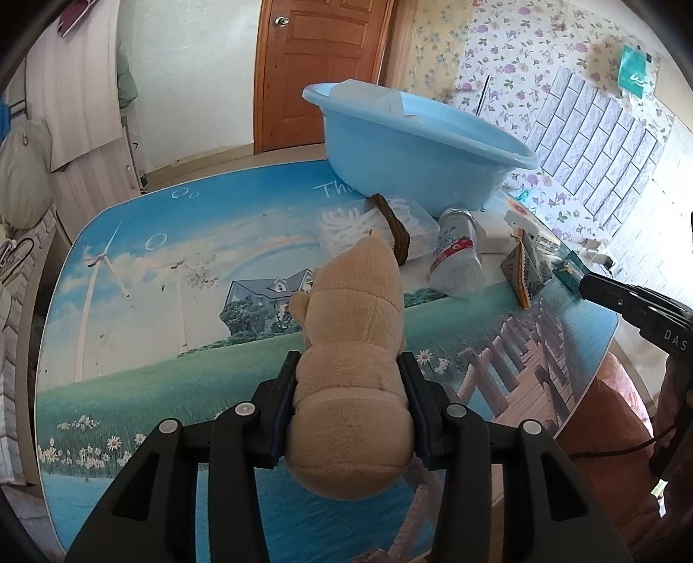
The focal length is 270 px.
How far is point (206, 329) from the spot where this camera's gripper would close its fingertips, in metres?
0.08

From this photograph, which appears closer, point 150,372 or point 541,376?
point 150,372

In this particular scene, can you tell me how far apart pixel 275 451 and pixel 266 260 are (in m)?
0.14

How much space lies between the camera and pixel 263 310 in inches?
5.92

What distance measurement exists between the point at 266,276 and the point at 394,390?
0.381 feet

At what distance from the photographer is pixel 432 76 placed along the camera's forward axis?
1.22 meters

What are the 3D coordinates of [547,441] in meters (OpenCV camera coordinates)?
(0.060, 0.045, 0.053)

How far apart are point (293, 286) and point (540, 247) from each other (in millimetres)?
241

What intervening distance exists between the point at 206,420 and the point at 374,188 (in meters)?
0.21

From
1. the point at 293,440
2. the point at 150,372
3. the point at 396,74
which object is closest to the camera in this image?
the point at 293,440

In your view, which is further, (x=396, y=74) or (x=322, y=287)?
(x=396, y=74)

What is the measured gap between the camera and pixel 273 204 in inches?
8.77

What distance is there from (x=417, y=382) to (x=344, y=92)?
203 mm

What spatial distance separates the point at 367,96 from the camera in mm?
157

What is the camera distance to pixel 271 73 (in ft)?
3.61

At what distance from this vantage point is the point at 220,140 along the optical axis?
4.134 ft

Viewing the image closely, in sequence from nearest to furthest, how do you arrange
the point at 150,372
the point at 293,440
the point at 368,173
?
the point at 293,440
the point at 150,372
the point at 368,173

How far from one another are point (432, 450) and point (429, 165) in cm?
18.1

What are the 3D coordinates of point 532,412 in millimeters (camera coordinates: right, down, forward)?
(115, 77, 124)

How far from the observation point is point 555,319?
0.18 meters

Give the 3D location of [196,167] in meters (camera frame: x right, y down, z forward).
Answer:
(-0.895, -0.727, 1.272)

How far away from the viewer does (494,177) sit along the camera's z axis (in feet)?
0.60

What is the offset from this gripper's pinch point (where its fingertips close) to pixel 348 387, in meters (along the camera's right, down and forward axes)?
(0.001, -0.004, -0.051)

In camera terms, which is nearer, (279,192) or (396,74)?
(279,192)

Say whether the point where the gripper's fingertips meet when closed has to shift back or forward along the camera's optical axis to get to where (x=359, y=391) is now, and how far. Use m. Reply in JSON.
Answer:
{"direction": "back", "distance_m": 0.052}

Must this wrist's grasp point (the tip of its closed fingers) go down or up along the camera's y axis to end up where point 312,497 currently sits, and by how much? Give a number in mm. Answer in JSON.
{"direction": "down", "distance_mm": 56}

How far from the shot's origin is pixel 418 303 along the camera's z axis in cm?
16.9
